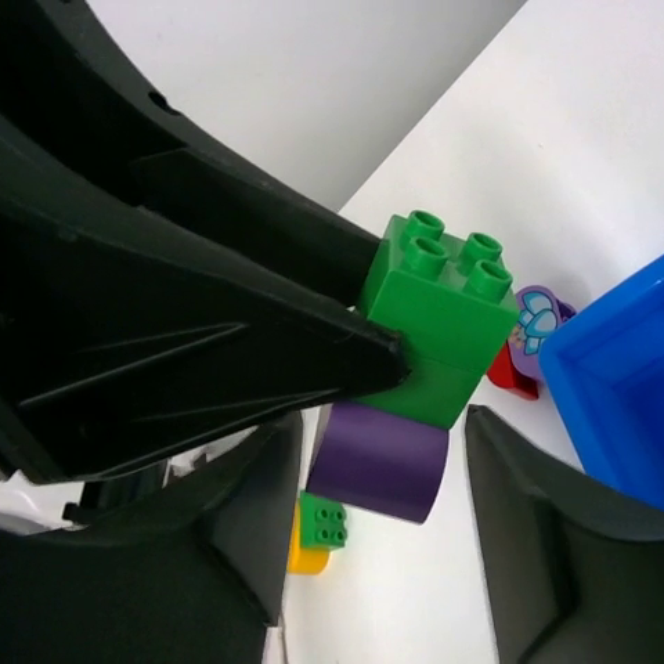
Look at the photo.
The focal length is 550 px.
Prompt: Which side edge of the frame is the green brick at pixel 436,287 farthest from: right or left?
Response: Left

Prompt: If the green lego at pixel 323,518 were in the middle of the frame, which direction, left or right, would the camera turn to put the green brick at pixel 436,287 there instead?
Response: Right

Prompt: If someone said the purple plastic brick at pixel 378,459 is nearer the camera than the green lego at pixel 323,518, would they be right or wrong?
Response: Right

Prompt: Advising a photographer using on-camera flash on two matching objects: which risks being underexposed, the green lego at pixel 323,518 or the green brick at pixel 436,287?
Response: The green lego

